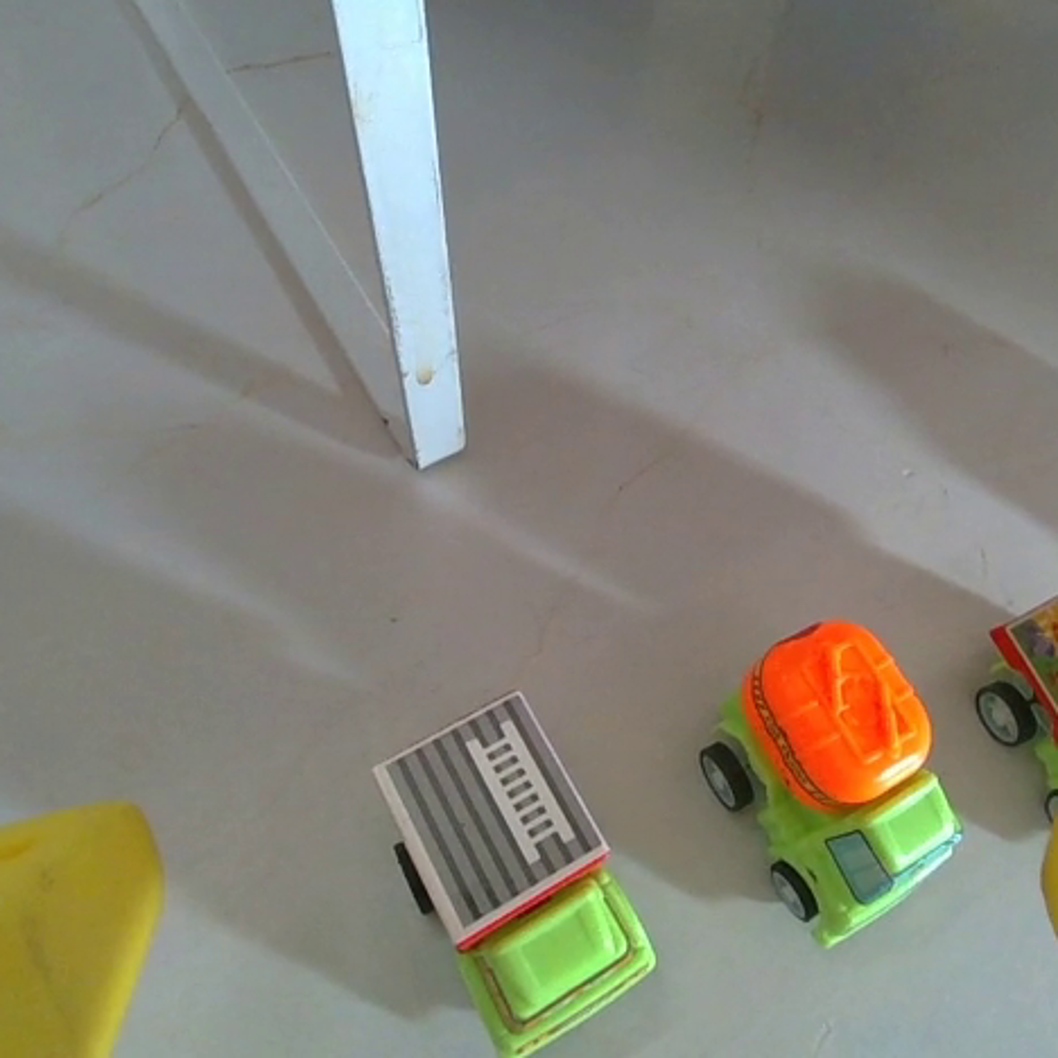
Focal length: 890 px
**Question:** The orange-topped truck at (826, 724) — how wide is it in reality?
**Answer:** 36 millimeters

